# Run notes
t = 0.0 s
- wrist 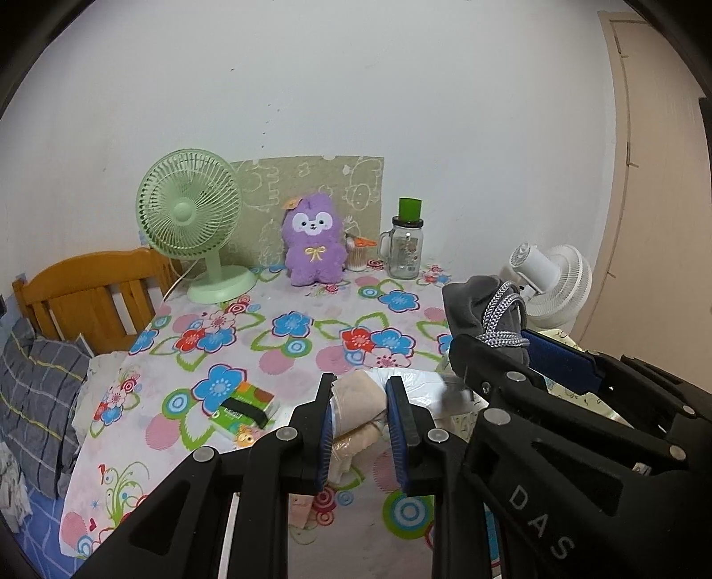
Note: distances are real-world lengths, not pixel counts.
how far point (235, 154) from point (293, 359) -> Around 0.516 m, point to point.
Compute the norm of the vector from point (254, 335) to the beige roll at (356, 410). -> Somewhere around 0.377 m.
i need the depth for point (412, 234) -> It's about 0.591 m away.
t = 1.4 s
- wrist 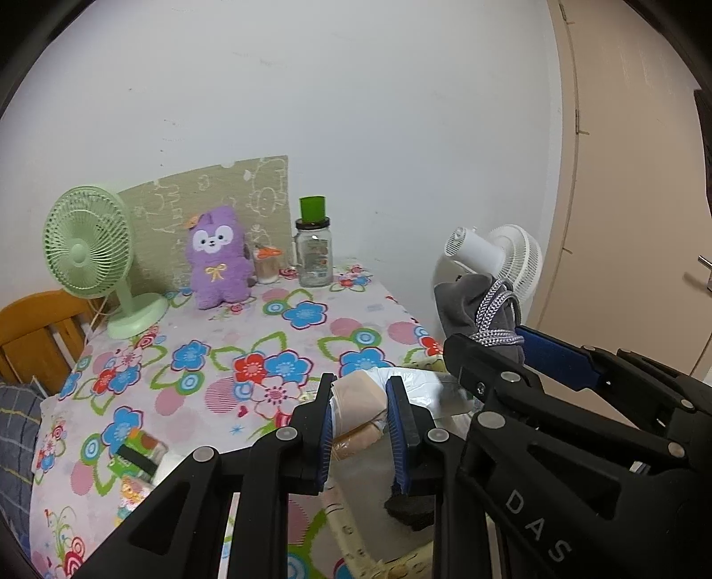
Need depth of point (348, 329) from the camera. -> Around 0.453 m.
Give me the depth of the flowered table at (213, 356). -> The depth is 0.387 m.
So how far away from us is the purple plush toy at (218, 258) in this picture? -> Roughly 0.493 m from the viewpoint.
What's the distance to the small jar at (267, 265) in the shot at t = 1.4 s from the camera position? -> 0.577 m from the camera.
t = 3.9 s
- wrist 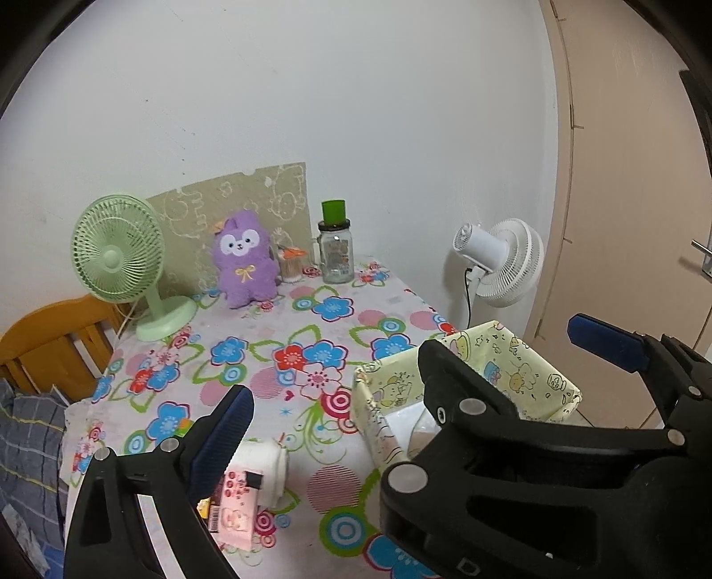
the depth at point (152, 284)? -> The depth is 0.420 m.
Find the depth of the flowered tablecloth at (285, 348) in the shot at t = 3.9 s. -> 0.447 m or so.
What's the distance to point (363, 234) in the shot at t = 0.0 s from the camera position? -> Estimated at 0.716 m.
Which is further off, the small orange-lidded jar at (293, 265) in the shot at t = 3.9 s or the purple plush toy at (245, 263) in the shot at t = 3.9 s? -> The farther one is the small orange-lidded jar.
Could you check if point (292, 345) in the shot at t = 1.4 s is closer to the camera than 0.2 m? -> No.
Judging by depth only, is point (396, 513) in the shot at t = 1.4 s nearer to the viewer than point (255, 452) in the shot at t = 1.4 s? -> No.
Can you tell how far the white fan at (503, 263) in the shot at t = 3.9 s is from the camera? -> That's 0.723 m.
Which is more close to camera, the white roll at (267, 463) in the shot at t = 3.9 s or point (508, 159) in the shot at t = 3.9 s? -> The white roll at (267, 463) in the shot at t = 3.9 s is nearer the lens.
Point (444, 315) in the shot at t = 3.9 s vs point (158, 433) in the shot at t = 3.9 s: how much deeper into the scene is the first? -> Just about 0.749 m.
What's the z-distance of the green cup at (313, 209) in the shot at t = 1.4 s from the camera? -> The green cup at (313, 209) in the shot at t = 1.4 s sits about 0.506 m away.
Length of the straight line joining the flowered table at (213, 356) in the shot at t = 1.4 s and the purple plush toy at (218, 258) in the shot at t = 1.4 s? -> 0.213 m
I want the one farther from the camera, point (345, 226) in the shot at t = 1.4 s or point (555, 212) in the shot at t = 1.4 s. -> It would be point (555, 212) in the shot at t = 1.4 s.
